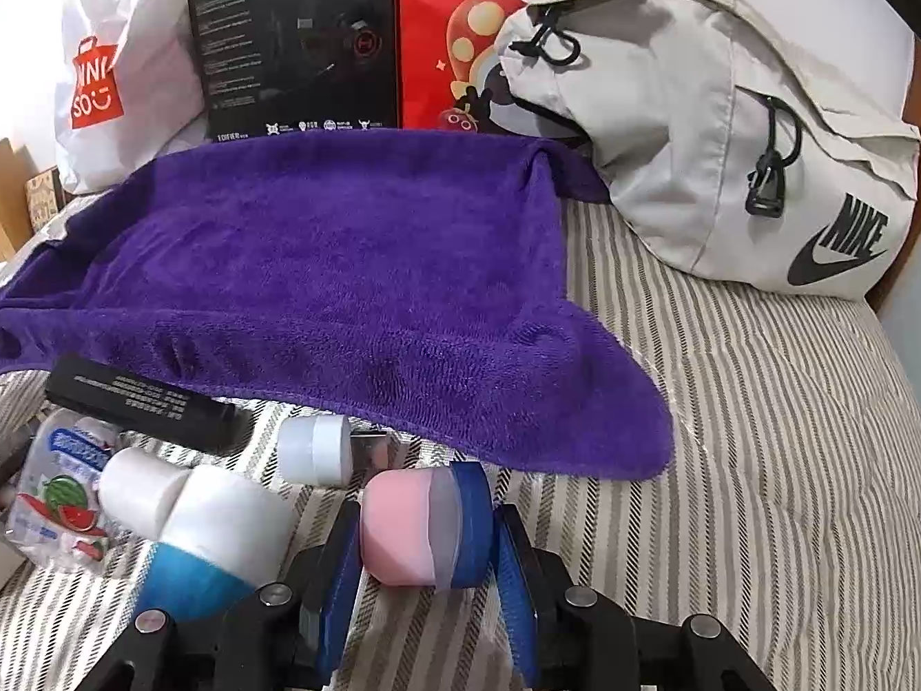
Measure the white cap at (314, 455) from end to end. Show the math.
True size ≈ 2.2 cm
Opposite edges: (314, 415), (314, 485)
Apparent size = 485 − 415 = 70 px
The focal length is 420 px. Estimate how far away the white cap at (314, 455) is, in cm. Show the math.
Distance from the camera = focal length × true size / apparent size = 420 × 2.2 / 70 = 13.2 cm
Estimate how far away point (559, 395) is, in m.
0.12
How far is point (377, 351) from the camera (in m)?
0.13
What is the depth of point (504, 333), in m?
0.17
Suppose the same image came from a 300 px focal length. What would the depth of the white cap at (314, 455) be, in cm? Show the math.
Distance from the camera = focal length × true size / apparent size = 300 × 2.2 / 70 = 9.4 cm
